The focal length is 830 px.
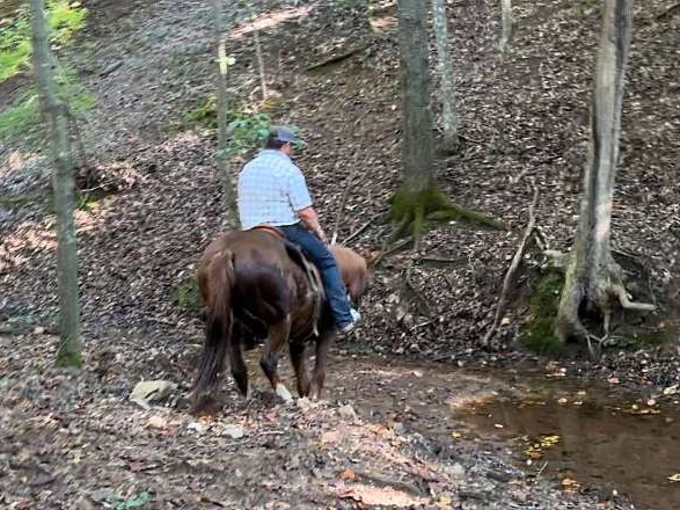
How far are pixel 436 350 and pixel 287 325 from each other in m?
3.89

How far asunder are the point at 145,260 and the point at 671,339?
9.04 metres

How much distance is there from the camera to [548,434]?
840cm

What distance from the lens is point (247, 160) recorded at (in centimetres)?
1725

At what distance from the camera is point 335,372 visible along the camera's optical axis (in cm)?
1080

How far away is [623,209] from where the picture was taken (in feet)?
39.9

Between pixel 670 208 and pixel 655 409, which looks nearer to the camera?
pixel 655 409

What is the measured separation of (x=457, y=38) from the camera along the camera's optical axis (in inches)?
725

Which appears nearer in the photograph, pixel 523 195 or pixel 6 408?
pixel 6 408

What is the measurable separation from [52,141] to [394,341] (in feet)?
18.5

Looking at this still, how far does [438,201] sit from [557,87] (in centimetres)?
381

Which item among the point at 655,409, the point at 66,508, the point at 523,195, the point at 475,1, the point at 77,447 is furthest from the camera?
the point at 475,1

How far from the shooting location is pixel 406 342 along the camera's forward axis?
11515mm

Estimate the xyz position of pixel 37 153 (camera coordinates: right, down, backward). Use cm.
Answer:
(-740, -248, -2029)

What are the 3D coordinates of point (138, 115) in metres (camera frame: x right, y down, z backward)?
(-4.95, -3.43, -20.36)

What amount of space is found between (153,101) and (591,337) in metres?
13.7

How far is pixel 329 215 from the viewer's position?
46.6ft

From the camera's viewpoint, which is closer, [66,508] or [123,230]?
[66,508]

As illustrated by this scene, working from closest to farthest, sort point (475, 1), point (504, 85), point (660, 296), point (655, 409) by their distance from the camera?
point (655, 409)
point (660, 296)
point (504, 85)
point (475, 1)

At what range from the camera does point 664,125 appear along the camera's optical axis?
13481 mm

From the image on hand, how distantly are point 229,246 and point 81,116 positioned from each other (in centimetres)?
1256

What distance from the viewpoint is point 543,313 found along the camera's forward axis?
11.0m

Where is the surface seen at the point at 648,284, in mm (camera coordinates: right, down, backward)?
(4056, 389, -10903)
